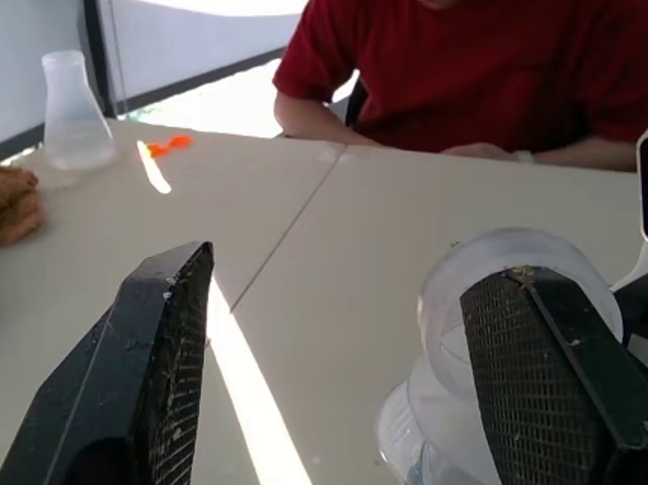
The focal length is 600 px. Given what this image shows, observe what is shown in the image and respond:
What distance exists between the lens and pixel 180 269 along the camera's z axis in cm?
8.2

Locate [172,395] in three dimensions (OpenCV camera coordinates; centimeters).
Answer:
(-1.8, 1.9, 7.3)

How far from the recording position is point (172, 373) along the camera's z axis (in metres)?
0.073

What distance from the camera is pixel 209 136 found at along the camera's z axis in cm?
79.2

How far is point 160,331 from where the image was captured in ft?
0.228

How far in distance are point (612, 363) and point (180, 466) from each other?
0.053 m

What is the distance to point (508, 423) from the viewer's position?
89 millimetres

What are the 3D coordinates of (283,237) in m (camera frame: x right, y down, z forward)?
(-0.039, -0.004, 0.557)

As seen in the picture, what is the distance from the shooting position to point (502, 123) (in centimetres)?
93.0

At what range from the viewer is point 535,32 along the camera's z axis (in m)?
0.862

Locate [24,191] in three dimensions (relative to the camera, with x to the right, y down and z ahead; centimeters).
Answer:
(-30.2, -5.1, 57.8)

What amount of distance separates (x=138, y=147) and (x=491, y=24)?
53.1 cm

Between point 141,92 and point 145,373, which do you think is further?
point 141,92

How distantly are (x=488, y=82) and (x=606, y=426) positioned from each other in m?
0.904

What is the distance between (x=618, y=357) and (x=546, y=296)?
0.012m

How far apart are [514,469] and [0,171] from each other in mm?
639

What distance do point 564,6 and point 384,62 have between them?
0.263m

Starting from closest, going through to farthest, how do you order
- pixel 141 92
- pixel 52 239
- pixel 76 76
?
pixel 52 239 < pixel 76 76 < pixel 141 92

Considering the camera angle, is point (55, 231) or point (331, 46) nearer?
point (55, 231)

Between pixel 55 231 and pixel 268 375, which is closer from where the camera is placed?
pixel 268 375

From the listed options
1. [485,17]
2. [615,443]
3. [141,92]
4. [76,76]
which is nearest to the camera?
[615,443]

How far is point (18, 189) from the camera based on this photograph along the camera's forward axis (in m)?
0.573

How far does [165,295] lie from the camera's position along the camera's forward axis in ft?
0.246
